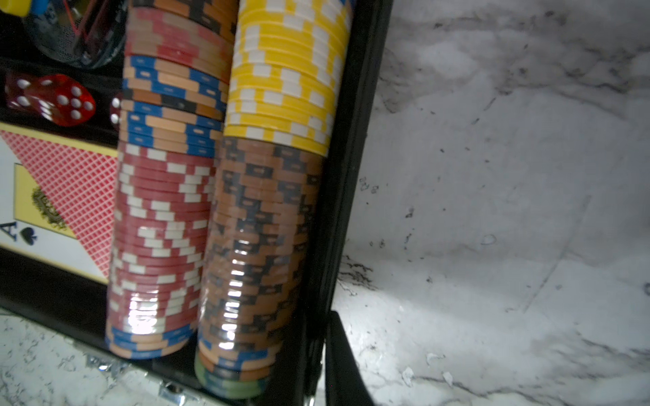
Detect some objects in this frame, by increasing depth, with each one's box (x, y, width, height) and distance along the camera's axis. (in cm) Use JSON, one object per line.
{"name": "yellow poker chip", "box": [238, 10, 111, 47], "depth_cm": 6.4}
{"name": "yellow poker chip", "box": [230, 64, 109, 50], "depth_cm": 6.5}
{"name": "yellow poker chip", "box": [229, 89, 105, 37], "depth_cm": 6.5}
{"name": "yellow poker chip", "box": [226, 112, 104, 33], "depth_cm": 6.6}
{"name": "yellow poker chip", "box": [224, 125, 104, 32], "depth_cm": 6.6}
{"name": "yellow poker chip", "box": [226, 100, 106, 34], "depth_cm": 6.6}
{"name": "yellow poker chip", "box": [232, 50, 108, 39], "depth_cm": 6.9}
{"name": "yellow poker chip", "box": [235, 37, 109, 40], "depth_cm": 6.9}
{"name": "red poker chip", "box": [118, 141, 96, 26], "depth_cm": 7.4}
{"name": "red poker chip", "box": [118, 163, 97, 22], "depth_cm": 7.4}
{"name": "red poker chip", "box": [118, 172, 96, 22], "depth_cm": 7.4}
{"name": "red poker chip", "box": [116, 182, 98, 21], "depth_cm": 7.5}
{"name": "red poker chip", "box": [116, 201, 94, 21], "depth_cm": 7.5}
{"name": "red poker chip", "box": [114, 222, 94, 18], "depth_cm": 7.6}
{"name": "red poker chip", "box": [116, 191, 95, 21], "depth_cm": 7.6}
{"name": "red poker chip", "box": [114, 229, 93, 20], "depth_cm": 7.6}
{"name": "red poker chip", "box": [114, 208, 95, 22], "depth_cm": 7.7}
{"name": "red poker chip", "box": [112, 254, 91, 21], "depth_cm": 7.7}
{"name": "red poker chip", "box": [113, 239, 92, 19], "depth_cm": 7.9}

